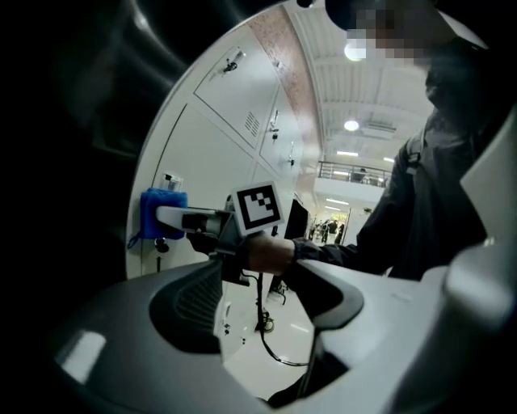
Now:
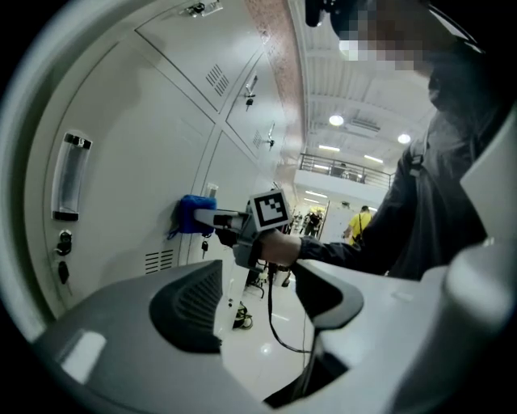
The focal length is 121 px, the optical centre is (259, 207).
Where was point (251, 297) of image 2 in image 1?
[273, 304]
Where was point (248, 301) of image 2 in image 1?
[270, 307]
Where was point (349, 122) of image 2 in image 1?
[364, 126]
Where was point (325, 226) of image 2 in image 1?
[347, 233]
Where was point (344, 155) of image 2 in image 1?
[363, 160]
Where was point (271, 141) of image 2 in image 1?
[291, 161]
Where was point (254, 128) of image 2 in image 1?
[278, 154]
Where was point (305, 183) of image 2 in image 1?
[325, 190]
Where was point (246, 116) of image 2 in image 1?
[272, 146]
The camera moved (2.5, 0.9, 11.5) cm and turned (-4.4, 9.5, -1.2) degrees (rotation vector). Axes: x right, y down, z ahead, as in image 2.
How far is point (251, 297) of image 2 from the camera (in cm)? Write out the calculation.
Same point in image 1: (273, 304)
Lens distortion: too large to triangulate
Estimated depth ≈ 135.2 cm
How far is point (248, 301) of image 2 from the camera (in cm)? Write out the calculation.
Same point in image 1: (270, 307)
Lens distortion: too large to triangulate
Estimated depth ≈ 127.8 cm
